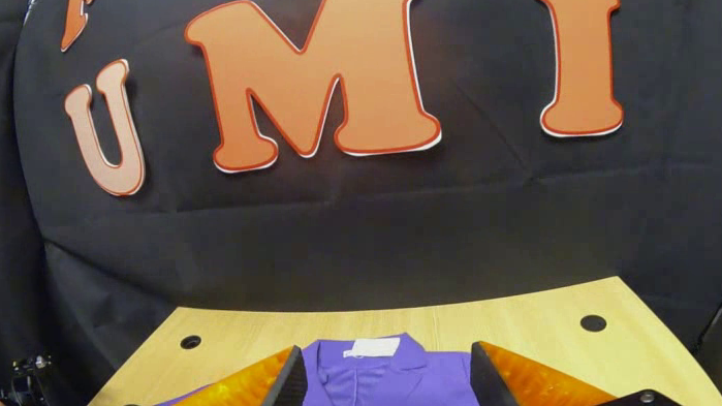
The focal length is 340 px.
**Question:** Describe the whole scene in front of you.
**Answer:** A light wood-coloured table with two dark round spots near its far corners stands in front of a black backdrop, and a piece of purple clothing lies on it. Large orange letters are fixed to the backdrop. Two gripper fingers with orange parts reach in from the bottom of the view.

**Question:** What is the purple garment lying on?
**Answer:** A light wooden table

**Question:** depth check: the table near (519,325) beyond the spot at (403,97)? Return a boolean.
**Answer:** True

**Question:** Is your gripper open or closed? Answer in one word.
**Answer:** Open

